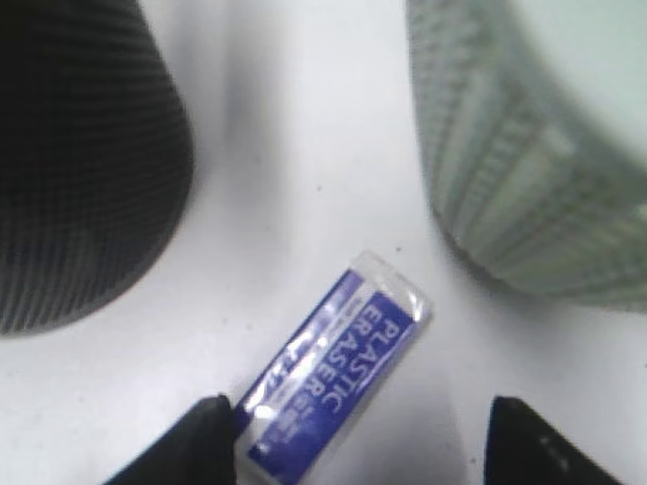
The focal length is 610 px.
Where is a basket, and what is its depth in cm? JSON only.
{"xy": [545, 187], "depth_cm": 6.4}
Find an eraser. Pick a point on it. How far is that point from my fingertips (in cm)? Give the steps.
Where the fingertips would meet: pixel (357, 437), depth: about 12.0 cm
Eraser: pixel (335, 367), depth: about 13.2 cm
Ahead = object depth - fingertip depth = 13.2 - 12.0 = 1.2 cm
Right of the fingertips: about -0.4 cm
Down from the fingertips: about -1.2 cm
Total distance = sqrt(ahead^2 + right^2 + down^2) = sqrt(1.2^2 + (-0.4)^2 + (-1.2)^2) = 1.7 cm
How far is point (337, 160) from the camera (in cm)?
14.7
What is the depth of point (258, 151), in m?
0.146
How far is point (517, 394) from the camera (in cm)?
13.8
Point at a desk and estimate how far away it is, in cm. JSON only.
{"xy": [322, 175], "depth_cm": 14.6}
